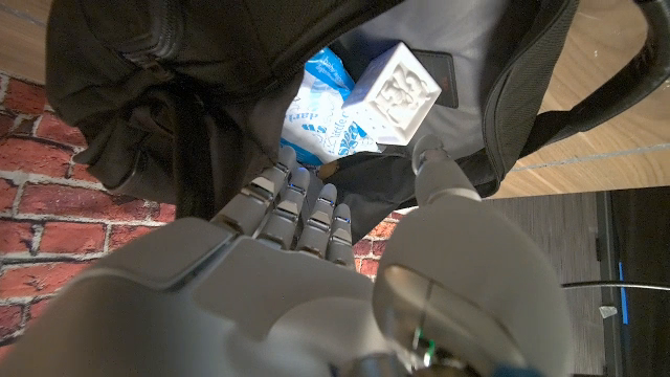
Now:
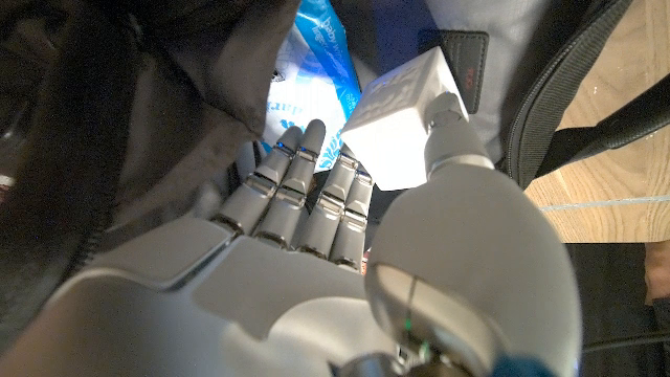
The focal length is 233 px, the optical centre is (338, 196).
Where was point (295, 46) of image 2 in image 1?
[305, 77]
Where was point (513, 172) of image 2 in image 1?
[495, 156]
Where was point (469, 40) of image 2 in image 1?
[438, 58]
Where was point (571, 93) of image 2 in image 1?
[531, 89]
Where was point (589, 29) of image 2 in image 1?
[516, 60]
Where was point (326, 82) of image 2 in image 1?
[333, 93]
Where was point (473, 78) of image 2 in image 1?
[448, 83]
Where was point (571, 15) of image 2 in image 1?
[512, 37]
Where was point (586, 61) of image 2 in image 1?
[533, 69]
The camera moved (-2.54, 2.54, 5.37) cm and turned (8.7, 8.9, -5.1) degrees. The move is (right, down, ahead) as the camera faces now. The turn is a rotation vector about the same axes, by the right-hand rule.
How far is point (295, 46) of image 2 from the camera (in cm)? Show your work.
Same point in image 1: (305, 77)
Lens distortion: small, but non-square pixels can throw off triangulation
Estimated depth ≈ 15.9 cm
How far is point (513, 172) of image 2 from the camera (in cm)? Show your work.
Same point in image 1: (495, 156)
Lens distortion: small
Corrected for the turn = (495, 156) rotated by (-8.7, -8.9, 5.1) degrees = (447, 205)
Shift in x = 447 − 513 = -66 px
Pixels from centre = 447 − 338 = 109 px
Depth = (focal length × move right − pixels from centre × move ahead) / shift = (233 × (-2.54) − 109 × 5.37) / (-66) = (-591.82 − 585.33) / (-66) = -1177.15 / (-66) = 17.8 cm
